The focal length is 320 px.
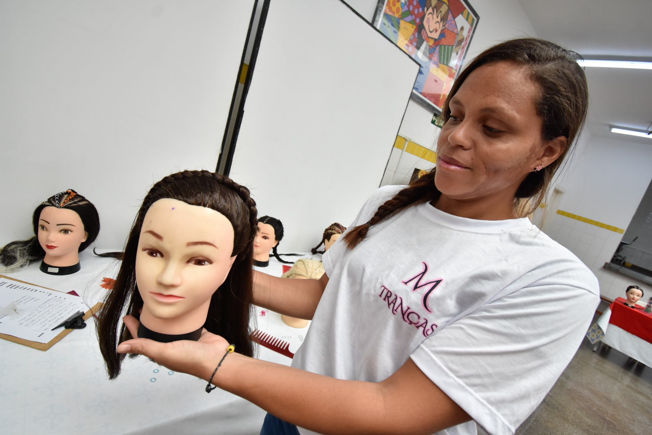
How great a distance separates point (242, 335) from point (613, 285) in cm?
895

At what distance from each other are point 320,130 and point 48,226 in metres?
1.70

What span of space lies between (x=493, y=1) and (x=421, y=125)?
1.65 metres

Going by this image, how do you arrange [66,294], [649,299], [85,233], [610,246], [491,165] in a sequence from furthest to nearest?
[610,246]
[649,299]
[85,233]
[66,294]
[491,165]

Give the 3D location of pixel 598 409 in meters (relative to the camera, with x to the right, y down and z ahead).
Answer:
(2.58, 1.82, 2.98)

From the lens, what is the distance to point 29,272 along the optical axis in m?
1.46

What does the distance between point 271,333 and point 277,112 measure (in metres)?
1.37

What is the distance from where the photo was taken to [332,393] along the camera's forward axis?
2.04 ft

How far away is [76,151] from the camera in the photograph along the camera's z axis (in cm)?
154

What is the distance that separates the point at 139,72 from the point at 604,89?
677 cm

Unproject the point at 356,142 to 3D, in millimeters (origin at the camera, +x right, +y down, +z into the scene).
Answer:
(258, -637, 2695)

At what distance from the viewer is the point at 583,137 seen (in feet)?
24.8

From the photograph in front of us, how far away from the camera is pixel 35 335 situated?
3.51ft

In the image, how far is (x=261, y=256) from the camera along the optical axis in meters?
2.18

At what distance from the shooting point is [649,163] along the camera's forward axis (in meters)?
6.83

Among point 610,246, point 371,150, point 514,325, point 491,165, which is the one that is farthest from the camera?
point 610,246

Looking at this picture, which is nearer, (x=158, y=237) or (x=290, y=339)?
(x=158, y=237)

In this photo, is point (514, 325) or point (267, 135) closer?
point (514, 325)

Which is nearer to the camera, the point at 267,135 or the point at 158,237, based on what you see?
the point at 158,237

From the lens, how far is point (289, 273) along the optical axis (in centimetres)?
185

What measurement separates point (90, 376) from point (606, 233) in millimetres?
9623

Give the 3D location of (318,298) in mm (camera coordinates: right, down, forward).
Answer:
(-23, 263, 1023)

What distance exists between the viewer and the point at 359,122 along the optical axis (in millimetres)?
2639
